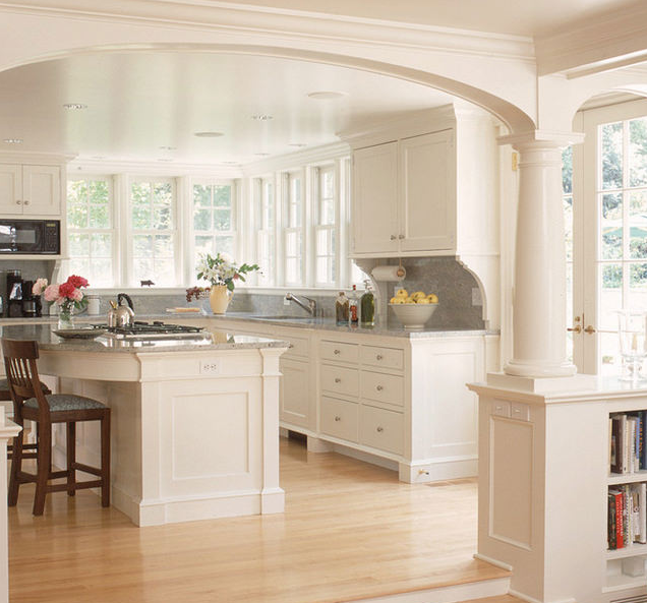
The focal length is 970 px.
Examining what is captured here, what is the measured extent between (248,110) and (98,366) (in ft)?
7.32

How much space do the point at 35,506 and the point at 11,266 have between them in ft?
13.7

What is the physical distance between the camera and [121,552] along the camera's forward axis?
15.2 ft

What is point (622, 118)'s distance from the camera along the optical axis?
5.66 metres

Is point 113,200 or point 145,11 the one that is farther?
point 113,200

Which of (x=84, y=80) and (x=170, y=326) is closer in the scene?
(x=84, y=80)

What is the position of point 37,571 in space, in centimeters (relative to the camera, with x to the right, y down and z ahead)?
(-129, 122, 429)

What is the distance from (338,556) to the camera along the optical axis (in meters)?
4.57

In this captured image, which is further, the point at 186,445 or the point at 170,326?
the point at 170,326

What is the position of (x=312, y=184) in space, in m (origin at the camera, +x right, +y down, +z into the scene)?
(-0.10, -1.05, 8.78)

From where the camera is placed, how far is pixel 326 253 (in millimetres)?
8692

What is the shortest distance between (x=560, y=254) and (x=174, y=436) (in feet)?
7.28

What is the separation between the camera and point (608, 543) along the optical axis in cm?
444

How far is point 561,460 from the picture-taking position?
4.25 meters

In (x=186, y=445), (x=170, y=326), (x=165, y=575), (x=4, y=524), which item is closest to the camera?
(x=4, y=524)

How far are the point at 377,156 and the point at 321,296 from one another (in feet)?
6.07

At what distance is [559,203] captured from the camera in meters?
4.51

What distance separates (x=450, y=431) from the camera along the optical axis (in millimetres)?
6416

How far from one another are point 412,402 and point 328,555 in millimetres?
1810

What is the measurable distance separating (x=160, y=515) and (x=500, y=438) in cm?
189

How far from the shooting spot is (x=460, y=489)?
6155mm

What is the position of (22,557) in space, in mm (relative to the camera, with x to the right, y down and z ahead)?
(-1427, 1217, 4524)

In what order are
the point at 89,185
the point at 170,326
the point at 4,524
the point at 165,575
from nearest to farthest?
1. the point at 4,524
2. the point at 165,575
3. the point at 170,326
4. the point at 89,185
